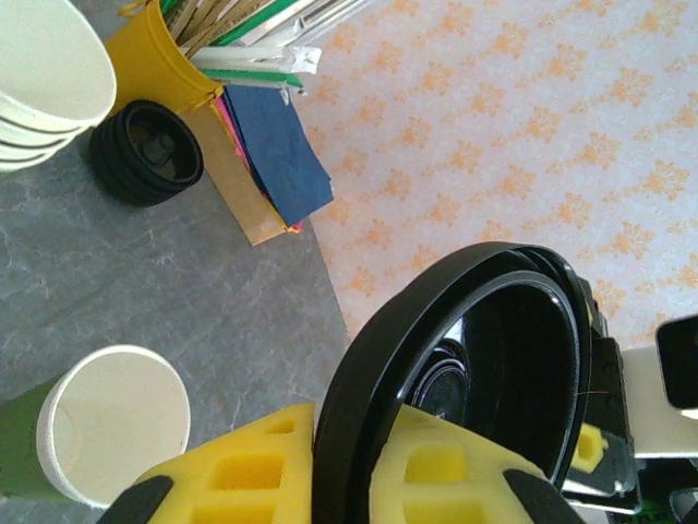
The distance between the lens and the black lid at column 491, row 361 is 13 cm.
The Euclidean distance from the point at column 178, row 163 to the black lid at column 491, row 361 measures 39 cm.
In camera coordinates, the point at column 460, row 355 has a depth of 12 cm.
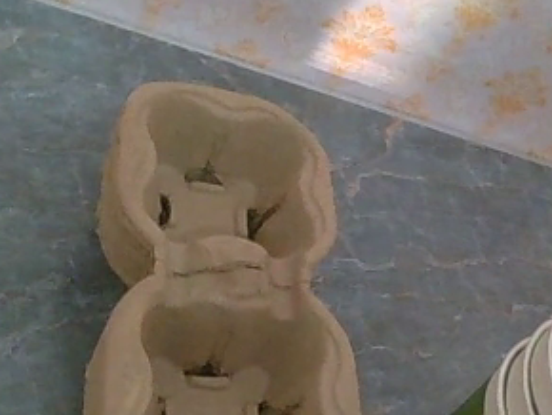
The distance between the lens and the brown pulp cup carrier at column 212, row 328 is 33 cm.
The Euclidean distance from the point at column 533, row 94 to the brown pulp cup carrier at column 212, row 328 measures 38 cm.
In camera coordinates, the point at column 541, row 198 has a depth of 58 cm.
